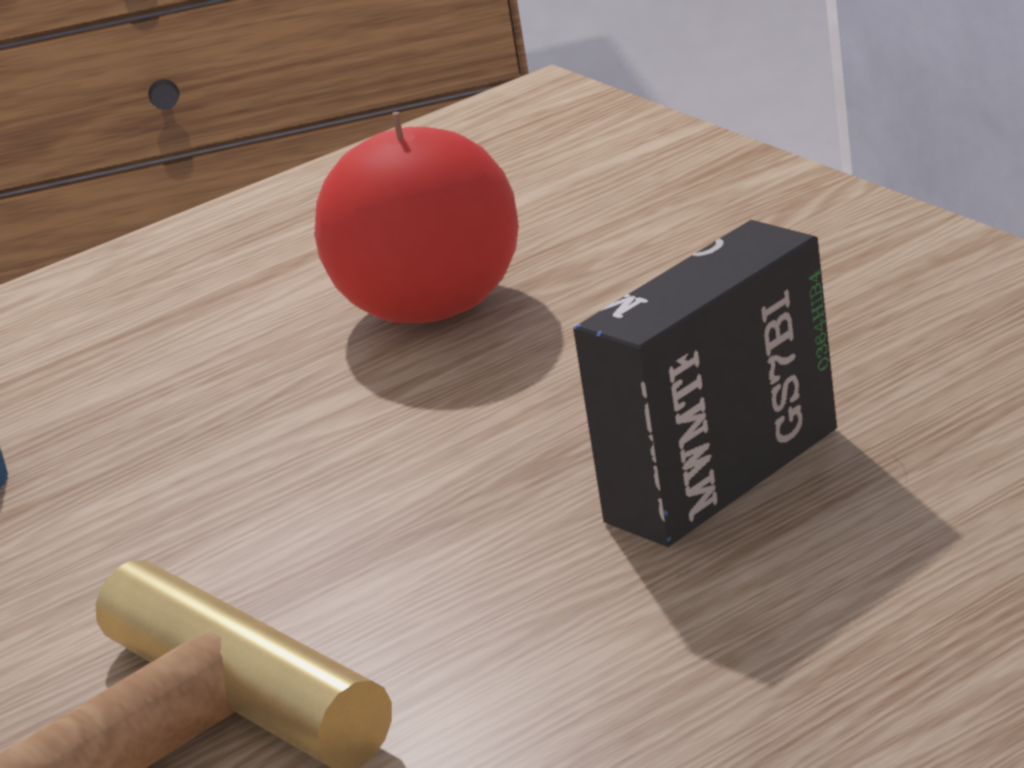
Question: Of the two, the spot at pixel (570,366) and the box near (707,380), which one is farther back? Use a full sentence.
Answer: Depth comparison of the spot at pixel (570,366) and the box near (707,380): the farther is the spot at pixel (570,366).

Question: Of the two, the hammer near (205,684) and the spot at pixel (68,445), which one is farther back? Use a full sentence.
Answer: Depth comparison of the hammer near (205,684) and the spot at pixel (68,445): the farther is the spot at pixel (68,445).

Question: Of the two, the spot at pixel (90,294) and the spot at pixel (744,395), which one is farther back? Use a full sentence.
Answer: Depth comparison of the spot at pixel (90,294) and the spot at pixel (744,395): the farther is the spot at pixel (90,294).

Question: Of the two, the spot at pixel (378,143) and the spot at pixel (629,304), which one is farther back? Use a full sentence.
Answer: Depth comparison of the spot at pixel (378,143) and the spot at pixel (629,304): the farther is the spot at pixel (378,143).

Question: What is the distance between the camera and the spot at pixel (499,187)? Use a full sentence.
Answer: The scene depth at the spot at pixel (499,187) is 908 mm.

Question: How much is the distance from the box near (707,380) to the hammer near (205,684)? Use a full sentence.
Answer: The hammer near (205,684) lies at a distance from the box near (707,380) of about 180 mm.

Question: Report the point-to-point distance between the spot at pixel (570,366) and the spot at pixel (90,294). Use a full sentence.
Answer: The distance of the spot at pixel (570,366) from the spot at pixel (90,294) is about 227 mm.

